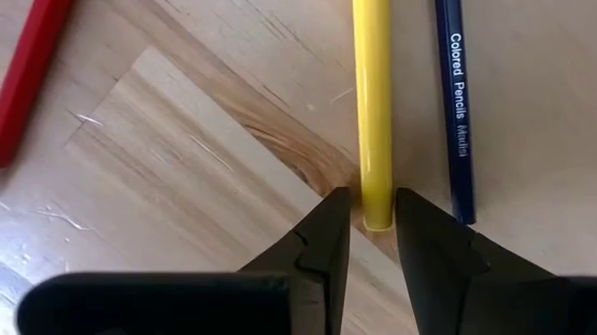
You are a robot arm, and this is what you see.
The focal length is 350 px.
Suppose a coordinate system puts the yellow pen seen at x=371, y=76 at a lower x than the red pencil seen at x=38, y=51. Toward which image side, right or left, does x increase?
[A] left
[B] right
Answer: A
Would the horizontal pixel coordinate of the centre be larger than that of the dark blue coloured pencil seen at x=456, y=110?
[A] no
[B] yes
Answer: A
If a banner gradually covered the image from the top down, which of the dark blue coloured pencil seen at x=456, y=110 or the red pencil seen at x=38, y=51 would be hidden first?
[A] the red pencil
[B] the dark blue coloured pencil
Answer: A
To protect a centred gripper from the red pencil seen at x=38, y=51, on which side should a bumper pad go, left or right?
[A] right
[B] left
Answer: B
